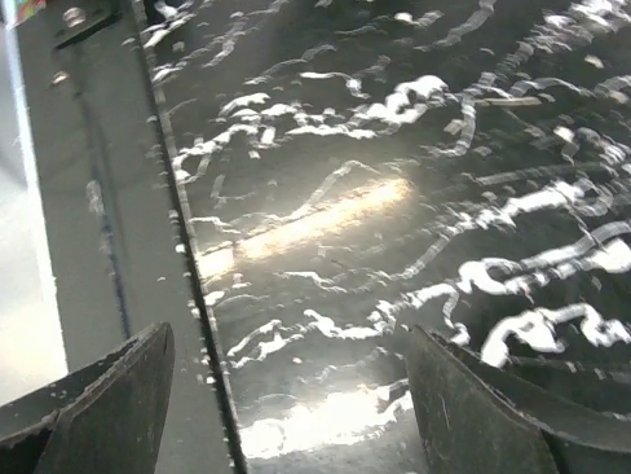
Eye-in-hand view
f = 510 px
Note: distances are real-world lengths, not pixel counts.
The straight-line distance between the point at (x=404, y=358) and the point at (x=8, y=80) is 433 millimeters.
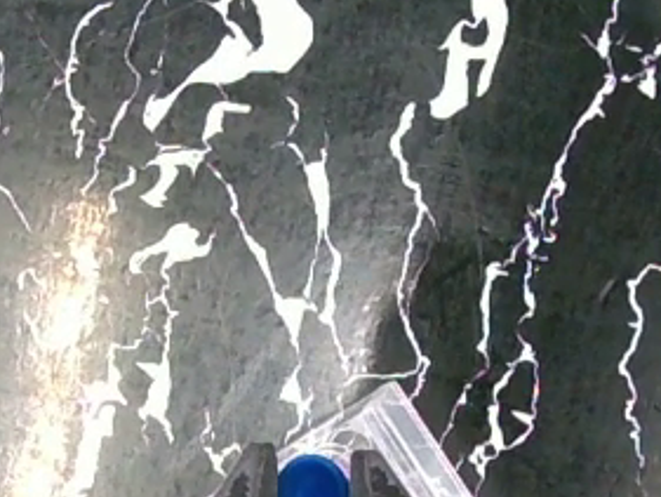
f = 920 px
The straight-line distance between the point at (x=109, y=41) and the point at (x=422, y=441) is 130 millimeters.
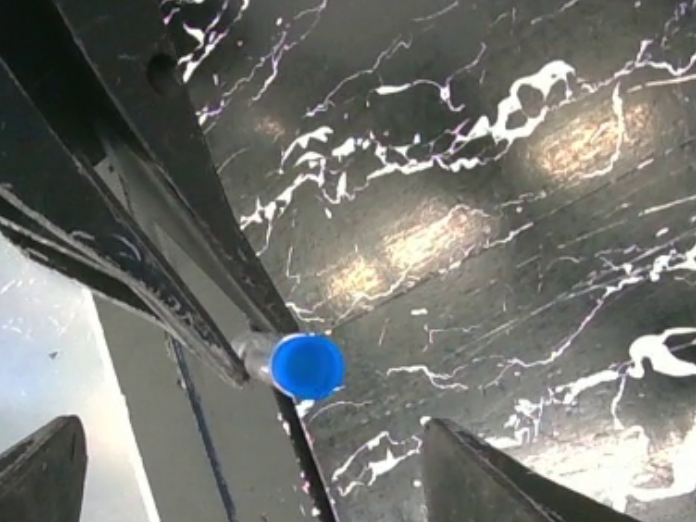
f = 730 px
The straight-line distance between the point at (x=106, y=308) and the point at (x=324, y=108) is 207 millimeters.
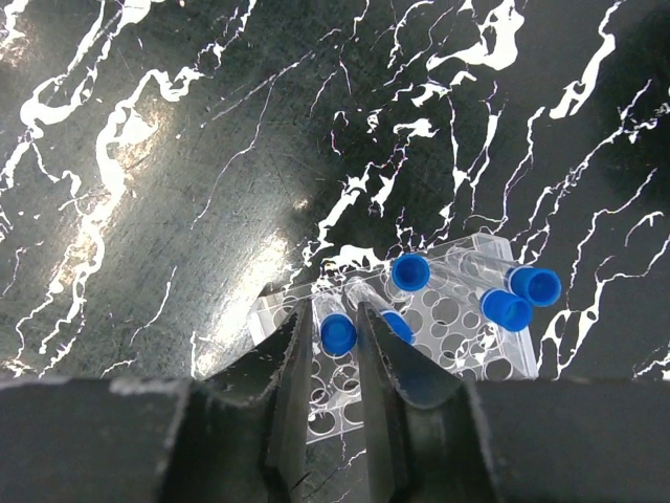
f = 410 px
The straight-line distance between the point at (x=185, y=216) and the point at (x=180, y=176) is 21 millimeters.
